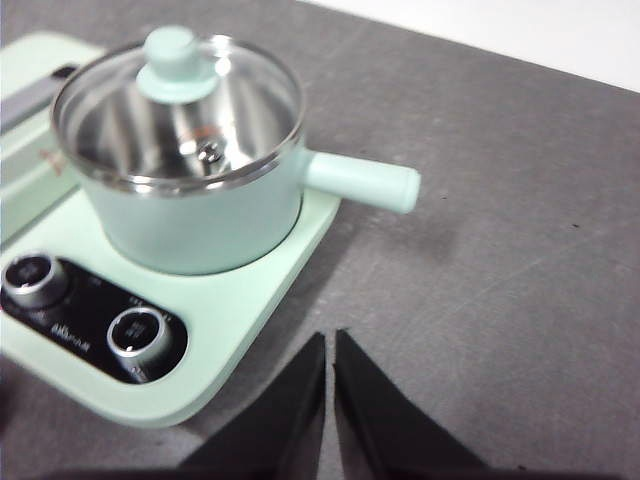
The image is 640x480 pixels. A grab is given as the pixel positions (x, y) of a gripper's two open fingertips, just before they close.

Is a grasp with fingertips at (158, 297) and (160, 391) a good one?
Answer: No

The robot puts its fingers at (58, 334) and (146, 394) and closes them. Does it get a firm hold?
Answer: No

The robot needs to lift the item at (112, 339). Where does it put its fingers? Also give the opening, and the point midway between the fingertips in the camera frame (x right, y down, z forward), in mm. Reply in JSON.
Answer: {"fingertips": [[107, 325], [178, 364]], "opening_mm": 54, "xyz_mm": [-113, 64, 275]}

